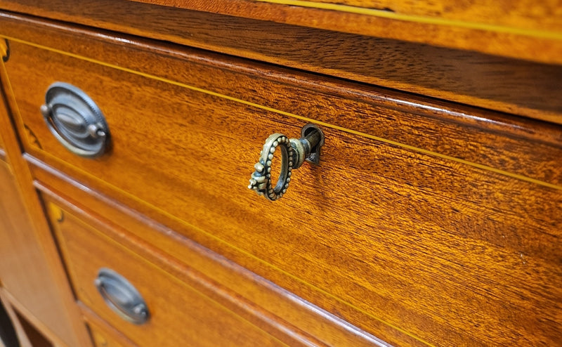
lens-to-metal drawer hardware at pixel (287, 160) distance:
333 millimetres
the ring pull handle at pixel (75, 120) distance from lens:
483 millimetres
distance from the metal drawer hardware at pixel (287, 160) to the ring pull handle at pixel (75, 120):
227 millimetres
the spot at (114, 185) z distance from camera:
515 millimetres
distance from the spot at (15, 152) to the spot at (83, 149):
137 millimetres
